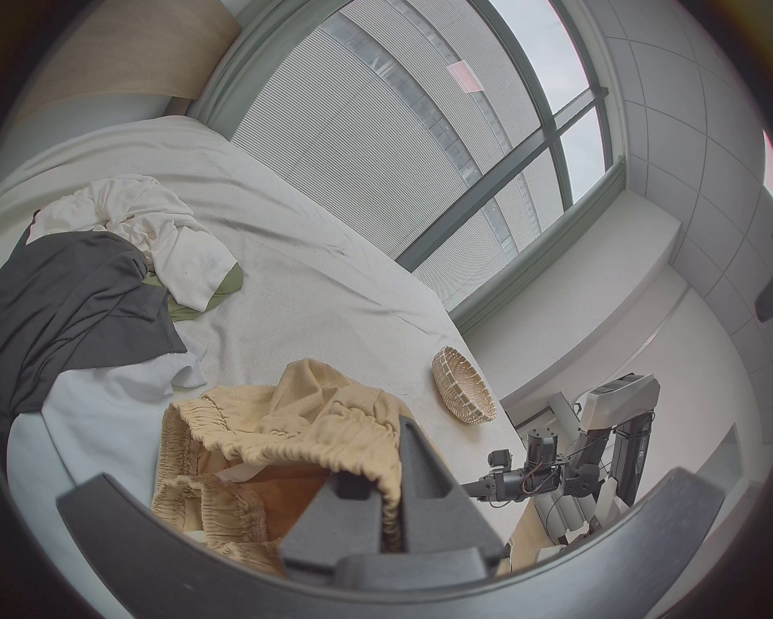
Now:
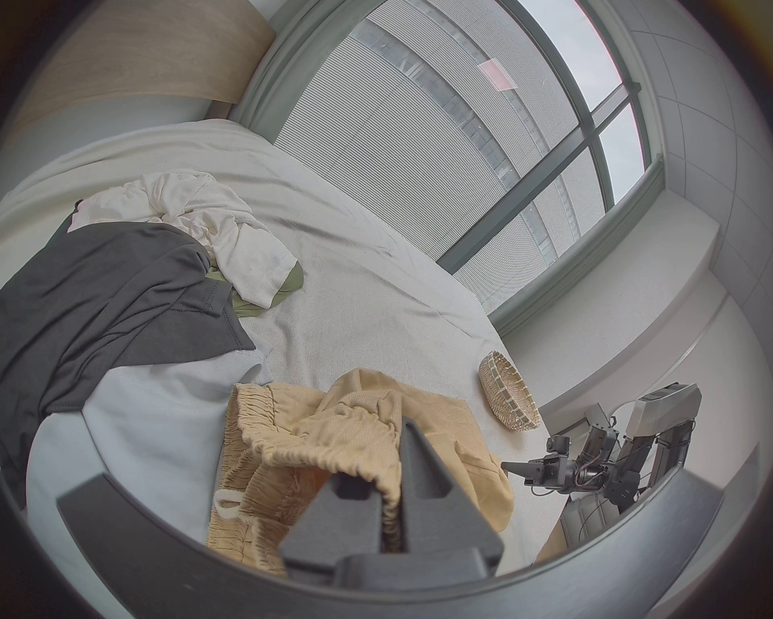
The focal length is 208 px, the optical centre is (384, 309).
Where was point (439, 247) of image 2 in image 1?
[399, 245]
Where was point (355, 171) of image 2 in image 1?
[312, 169]
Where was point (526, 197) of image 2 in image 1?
[485, 195]
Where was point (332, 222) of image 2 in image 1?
[281, 221]
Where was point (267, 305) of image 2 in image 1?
[202, 308]
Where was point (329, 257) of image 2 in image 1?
[273, 257]
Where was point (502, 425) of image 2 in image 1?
[456, 419]
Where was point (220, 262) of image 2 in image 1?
[157, 267]
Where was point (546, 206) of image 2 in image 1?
[509, 206]
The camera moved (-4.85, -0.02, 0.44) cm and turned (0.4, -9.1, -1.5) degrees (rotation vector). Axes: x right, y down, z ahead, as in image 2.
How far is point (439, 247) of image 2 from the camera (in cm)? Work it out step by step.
In image 1: (399, 245)
Lens distortion: small
Without the rotation = (399, 245) rotated by (-0.4, 9.1, 1.5) degrees = (435, 246)
Shift in x = 435 - 439 = -4 px, too small to triangulate
Depth: about 144.6 cm
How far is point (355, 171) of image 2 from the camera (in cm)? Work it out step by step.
In image 1: (312, 169)
Lens distortion: too large to triangulate
Depth: about 101.6 cm
